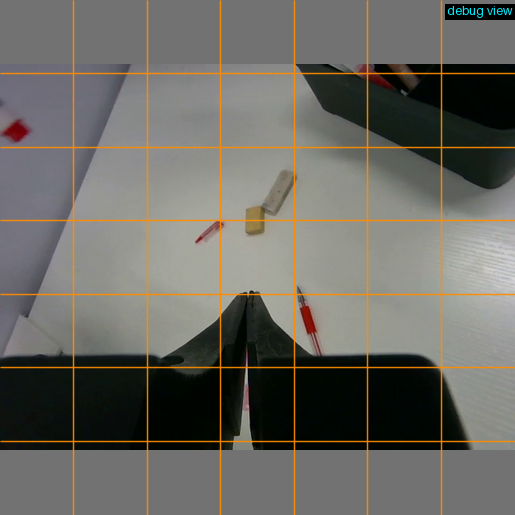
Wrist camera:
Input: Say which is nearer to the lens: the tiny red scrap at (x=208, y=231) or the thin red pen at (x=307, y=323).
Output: thin red pen
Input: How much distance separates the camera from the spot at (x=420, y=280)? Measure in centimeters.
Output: 30.0
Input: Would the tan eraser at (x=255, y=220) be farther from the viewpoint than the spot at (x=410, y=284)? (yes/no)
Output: Yes.
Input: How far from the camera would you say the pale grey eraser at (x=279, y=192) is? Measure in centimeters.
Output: 39.3
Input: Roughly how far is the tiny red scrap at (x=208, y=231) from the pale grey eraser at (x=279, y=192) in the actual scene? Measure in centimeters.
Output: 11.7
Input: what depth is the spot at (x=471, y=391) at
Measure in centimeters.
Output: 26.0
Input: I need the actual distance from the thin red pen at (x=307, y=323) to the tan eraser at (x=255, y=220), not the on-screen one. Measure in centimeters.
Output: 14.3
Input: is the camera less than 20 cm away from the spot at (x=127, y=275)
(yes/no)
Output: No.
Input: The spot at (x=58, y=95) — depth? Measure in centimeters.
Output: 60.5
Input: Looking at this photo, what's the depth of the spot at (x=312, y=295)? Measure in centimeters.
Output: 34.9
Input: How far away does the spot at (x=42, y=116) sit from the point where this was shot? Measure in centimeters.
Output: 59.3
